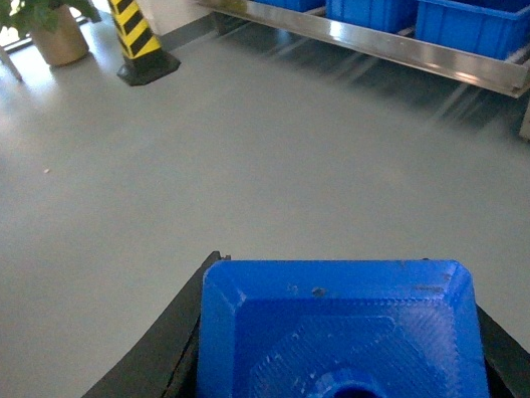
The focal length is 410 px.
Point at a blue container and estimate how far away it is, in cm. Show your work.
Position in the image: (306, 328)
Edges: (200, 329), (478, 329)
Size in the image = 478 - 200 = 278 px
Real size ≈ 4.6 cm
Depth = focal length · real size / size in the image = 410 · 4.6 / 278 = 6.8 cm
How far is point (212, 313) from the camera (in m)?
0.07
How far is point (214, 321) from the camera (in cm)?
6.7
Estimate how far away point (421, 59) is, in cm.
151.7
